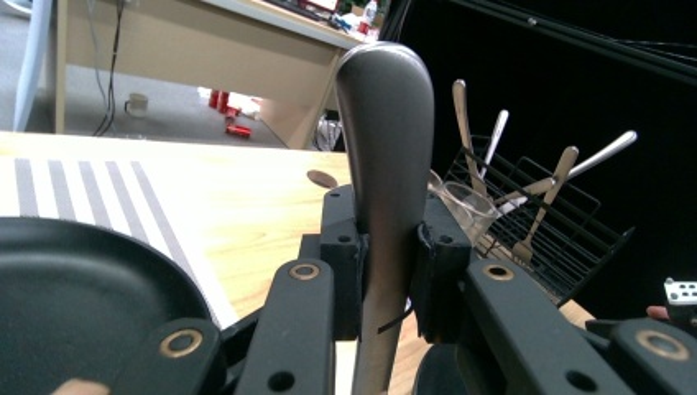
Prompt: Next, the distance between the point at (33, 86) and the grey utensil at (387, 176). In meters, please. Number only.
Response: 1.697

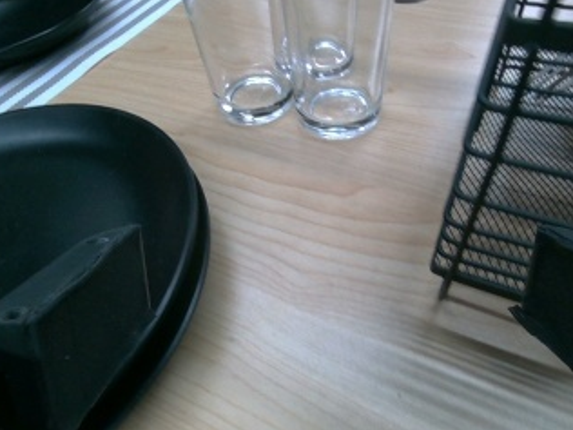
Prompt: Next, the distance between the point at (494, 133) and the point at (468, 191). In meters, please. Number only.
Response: 0.054

